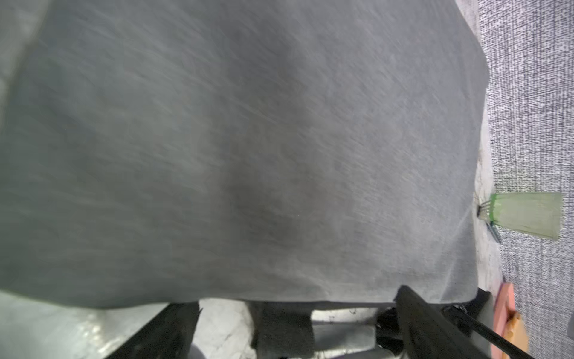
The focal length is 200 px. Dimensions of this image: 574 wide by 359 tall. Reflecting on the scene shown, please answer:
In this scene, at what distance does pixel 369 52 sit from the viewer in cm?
13.6

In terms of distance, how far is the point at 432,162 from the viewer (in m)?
0.19

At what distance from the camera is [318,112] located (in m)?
0.12

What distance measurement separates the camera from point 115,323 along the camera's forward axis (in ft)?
0.31

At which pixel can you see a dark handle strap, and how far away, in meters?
(281, 326), 0.134 meters

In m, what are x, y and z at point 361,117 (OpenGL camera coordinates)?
(0.046, 0.040, -0.133)

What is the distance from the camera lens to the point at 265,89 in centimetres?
10.4

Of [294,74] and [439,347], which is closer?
[439,347]

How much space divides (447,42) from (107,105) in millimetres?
284

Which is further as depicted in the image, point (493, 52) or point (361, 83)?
point (493, 52)

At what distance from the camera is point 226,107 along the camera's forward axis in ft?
0.32

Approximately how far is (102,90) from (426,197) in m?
0.22

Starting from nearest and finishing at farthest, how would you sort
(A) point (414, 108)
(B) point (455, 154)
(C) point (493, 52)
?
(A) point (414, 108) → (B) point (455, 154) → (C) point (493, 52)

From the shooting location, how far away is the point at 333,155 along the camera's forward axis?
4.83 inches

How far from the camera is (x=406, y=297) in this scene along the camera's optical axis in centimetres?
8.5

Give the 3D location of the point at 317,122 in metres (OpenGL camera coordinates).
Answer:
(0.015, 0.032, -0.117)

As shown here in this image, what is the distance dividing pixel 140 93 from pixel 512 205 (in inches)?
23.08

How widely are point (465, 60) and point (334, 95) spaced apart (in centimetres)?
25.0
